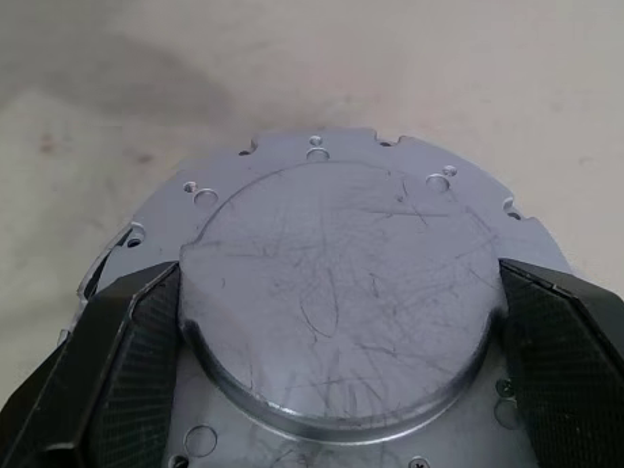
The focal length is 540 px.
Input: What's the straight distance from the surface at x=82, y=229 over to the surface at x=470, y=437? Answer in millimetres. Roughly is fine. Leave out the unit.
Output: 116
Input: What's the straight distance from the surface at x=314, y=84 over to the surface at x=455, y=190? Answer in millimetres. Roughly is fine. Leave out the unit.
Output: 88
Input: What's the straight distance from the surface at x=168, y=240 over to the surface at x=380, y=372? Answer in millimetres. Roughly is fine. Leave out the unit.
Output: 48
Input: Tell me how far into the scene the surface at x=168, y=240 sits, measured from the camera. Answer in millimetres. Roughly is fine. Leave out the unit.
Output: 106
